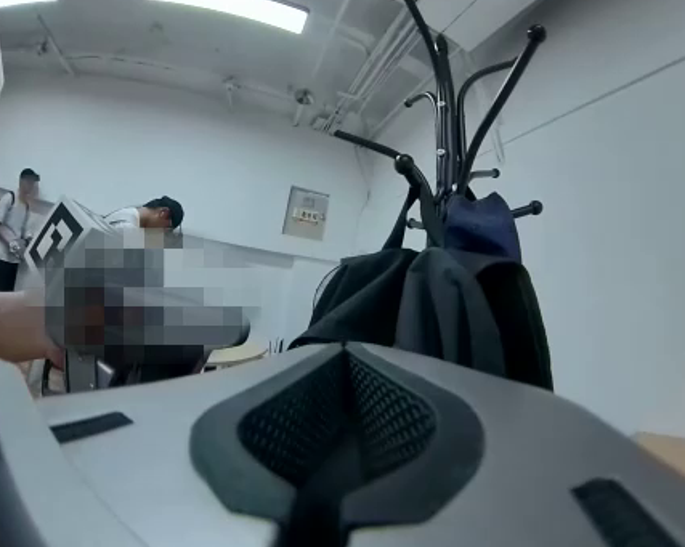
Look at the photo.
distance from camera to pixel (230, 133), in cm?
217.7
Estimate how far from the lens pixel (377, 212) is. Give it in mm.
2507
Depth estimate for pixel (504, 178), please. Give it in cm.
114.7
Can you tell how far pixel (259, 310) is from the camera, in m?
2.437
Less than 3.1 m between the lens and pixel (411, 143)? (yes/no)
Yes
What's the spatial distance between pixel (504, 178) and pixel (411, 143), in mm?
1139
